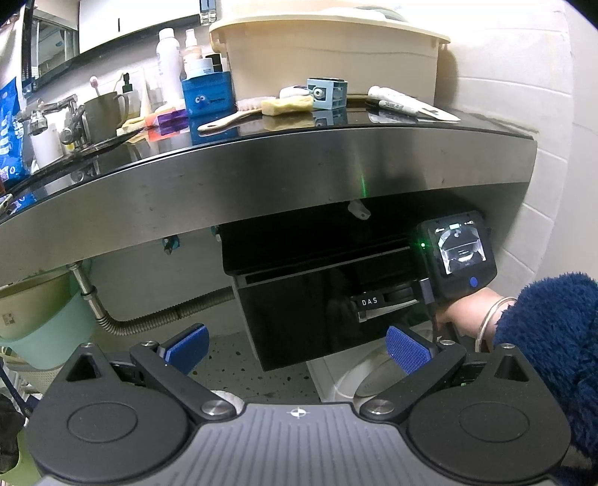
The distance between the lens and the blue tub at (207, 95) is 0.42 m.
In camera coordinates, the cup at (103, 114) has a depth of 0.46 m.
Weighing the steel-edged counter at (262, 183) against the yellow sponge at (286, 105) for camera distance, the nearer is the steel-edged counter.
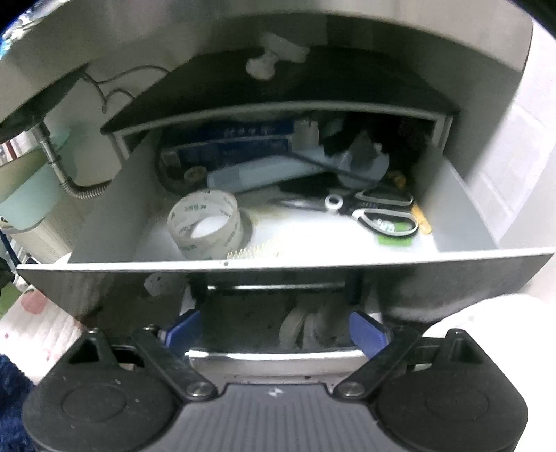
The distance between the lens and the surface at (278, 237) is 0.34 m.
In camera coordinates, the surface at (228, 179) has a depth of 0.37 m.
Weighing the surface at (413, 341) against the surface at (343, 166) for camera distance, the nearer is the surface at (413, 341).
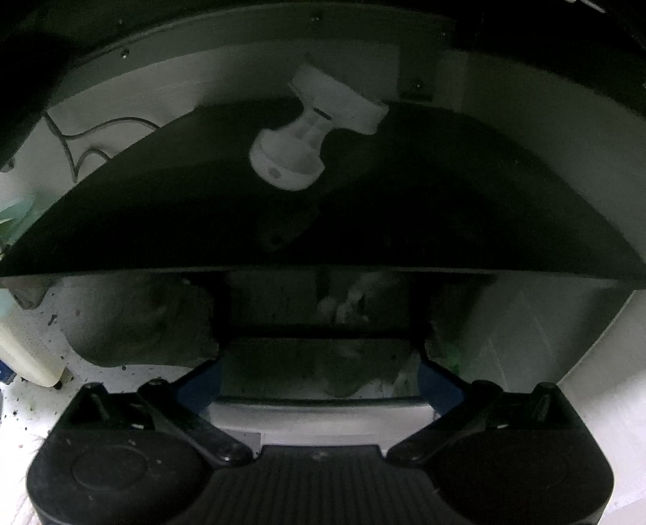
The distance between the lens and the surface at (244, 479) is 0.05 m.
In camera coordinates, the surface at (251, 490) has a depth of 0.05 m.
